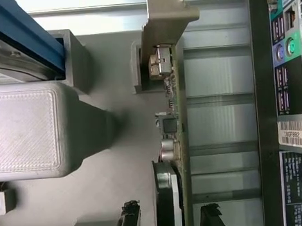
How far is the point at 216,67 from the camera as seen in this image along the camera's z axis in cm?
22.5

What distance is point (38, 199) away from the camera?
0.709ft

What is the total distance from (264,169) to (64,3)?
0.683 feet

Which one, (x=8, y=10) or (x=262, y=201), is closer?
(x=8, y=10)

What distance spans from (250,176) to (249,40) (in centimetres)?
11.2

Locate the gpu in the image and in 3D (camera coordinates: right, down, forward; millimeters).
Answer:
(174, 170), at (13, 31, 147)

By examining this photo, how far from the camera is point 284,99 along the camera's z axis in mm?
194

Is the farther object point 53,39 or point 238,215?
point 238,215

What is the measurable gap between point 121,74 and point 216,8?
95 millimetres

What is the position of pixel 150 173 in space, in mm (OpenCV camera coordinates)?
(0, 49, 218)

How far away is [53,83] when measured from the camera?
81 mm

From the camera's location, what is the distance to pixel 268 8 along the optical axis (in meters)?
0.206

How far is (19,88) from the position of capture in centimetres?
7.9

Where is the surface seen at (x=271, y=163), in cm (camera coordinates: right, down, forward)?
(9.3, 3.9, 20.6)

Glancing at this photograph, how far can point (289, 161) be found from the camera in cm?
20.4

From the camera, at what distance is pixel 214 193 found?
22.1 centimetres

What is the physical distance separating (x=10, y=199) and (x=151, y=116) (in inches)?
5.05

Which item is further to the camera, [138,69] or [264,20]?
[264,20]
